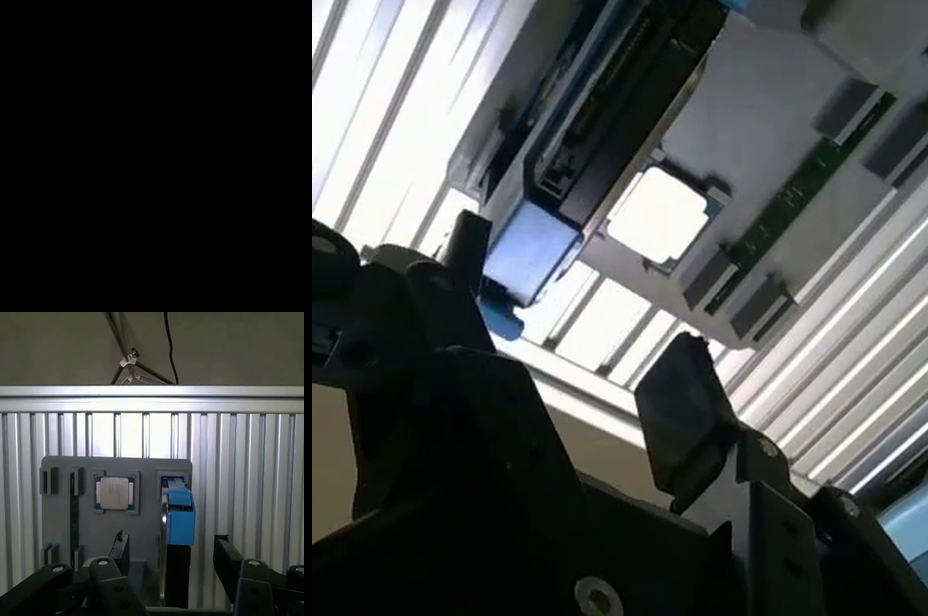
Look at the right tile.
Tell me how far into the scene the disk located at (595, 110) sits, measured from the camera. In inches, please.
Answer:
Approx. 6.5 inches
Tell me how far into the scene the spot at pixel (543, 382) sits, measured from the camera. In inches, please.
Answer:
Approx. 15.5 inches
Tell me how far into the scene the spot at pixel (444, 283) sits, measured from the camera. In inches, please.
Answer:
Approx. 4.5 inches
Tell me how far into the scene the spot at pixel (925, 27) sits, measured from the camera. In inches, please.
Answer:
Approx. 6.9 inches
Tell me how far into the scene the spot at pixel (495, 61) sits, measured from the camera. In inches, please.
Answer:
Approx. 11.7 inches
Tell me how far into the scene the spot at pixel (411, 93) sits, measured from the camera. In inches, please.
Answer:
Approx. 11.8 inches
